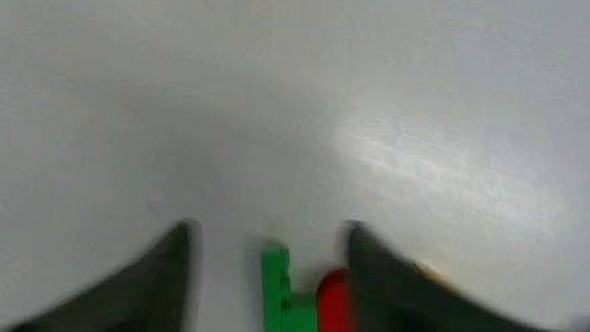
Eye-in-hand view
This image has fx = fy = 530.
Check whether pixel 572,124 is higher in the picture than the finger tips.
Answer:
Yes
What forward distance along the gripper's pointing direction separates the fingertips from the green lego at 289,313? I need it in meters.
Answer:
0.039 m
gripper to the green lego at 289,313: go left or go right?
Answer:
Right
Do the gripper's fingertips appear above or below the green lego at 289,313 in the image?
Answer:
Above
